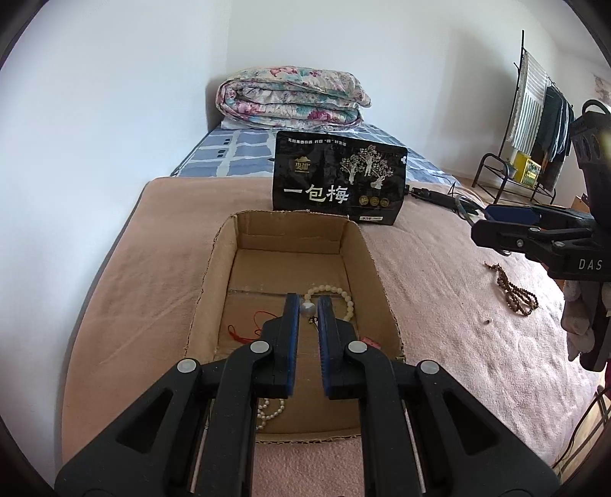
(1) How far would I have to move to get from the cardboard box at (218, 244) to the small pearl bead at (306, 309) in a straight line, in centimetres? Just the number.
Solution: 12.5
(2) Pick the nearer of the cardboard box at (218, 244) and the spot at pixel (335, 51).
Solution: cardboard box at (218, 244)
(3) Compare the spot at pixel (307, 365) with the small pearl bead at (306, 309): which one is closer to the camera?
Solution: spot at pixel (307, 365)
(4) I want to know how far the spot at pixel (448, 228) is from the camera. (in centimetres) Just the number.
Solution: 45.6
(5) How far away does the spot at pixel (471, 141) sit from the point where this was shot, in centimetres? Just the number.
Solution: 166.5
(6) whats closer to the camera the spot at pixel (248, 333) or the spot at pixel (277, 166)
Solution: spot at pixel (248, 333)
